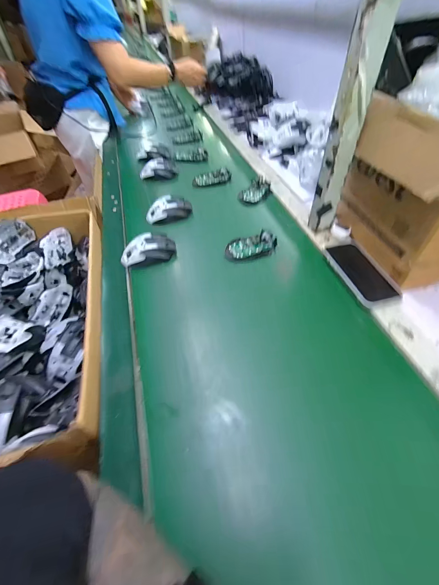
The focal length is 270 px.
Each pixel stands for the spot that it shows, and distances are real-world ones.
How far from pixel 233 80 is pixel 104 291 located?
4.126 ft

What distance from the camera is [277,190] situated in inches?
29.81

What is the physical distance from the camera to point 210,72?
4.421ft

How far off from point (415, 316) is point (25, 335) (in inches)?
26.28

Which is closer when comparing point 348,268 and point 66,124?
point 348,268

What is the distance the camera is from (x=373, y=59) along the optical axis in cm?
39.3

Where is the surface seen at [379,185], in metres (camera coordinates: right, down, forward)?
(0.281, -0.187, 0.481)

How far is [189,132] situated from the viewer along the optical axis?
1.041 m

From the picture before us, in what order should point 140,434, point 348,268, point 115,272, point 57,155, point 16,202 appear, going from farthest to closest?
point 57,155 → point 16,202 → point 348,268 → point 115,272 → point 140,434

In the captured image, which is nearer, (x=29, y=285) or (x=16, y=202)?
(x=29, y=285)

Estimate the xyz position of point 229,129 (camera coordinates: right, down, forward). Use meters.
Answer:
(0.038, -0.652, 1.095)

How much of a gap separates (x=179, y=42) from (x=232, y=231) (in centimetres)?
158.8

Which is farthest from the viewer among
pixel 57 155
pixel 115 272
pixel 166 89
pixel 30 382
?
pixel 57 155

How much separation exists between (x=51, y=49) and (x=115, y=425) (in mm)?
1221

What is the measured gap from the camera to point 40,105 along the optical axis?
102.4 centimetres

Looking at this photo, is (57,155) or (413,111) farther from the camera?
(57,155)

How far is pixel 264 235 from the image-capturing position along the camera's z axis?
1.976 feet

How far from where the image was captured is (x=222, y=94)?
128.1 centimetres

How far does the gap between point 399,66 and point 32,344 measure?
2.505ft

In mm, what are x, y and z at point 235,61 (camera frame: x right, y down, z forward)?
(76, -1116, 1324)

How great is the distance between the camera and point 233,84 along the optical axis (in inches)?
49.47

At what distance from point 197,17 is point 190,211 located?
2027 millimetres

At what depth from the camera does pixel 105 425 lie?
1.192 feet
